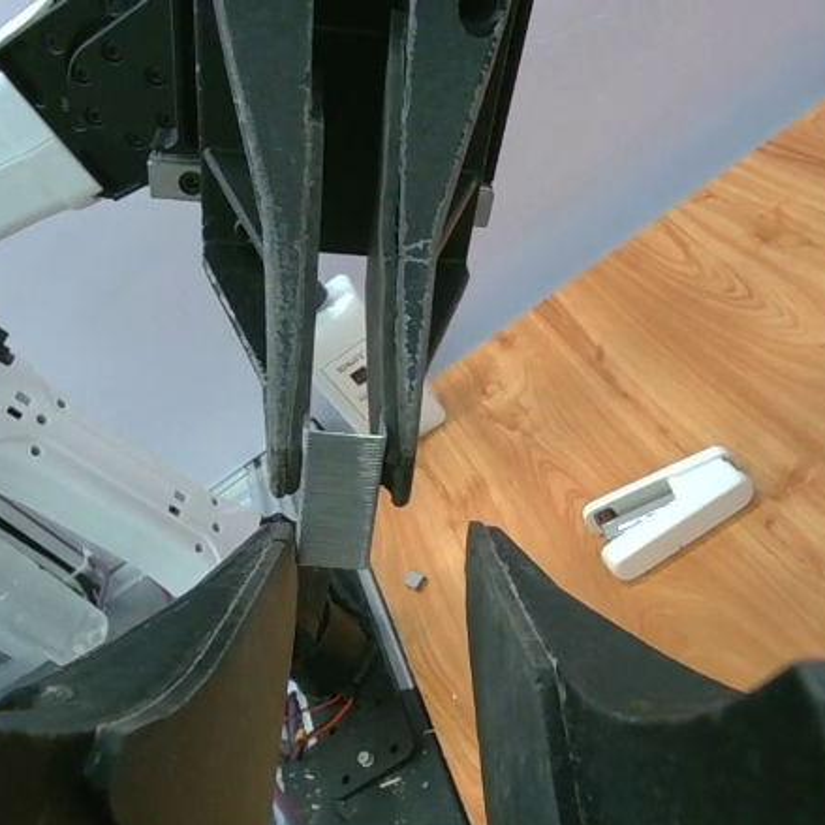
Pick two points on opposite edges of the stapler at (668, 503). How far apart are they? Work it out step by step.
Actual span ≈ 5.1 cm
Edge pixels: (654, 475), (688, 544)
Span in the image = √((688 - 654)² + (544 - 475)²) = 77 px
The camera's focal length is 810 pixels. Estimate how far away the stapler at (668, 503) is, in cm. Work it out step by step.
Depth = focal length × actual span / span in the image = 810 × 5.1 / 77 = 53.6 cm
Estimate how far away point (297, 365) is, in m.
0.127
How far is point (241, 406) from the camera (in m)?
0.829
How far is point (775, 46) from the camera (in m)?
0.748
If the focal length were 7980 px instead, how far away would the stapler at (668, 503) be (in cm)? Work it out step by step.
Depth = focal length × actual span / span in the image = 7980 × 5.1 / 77 = 528.5 cm
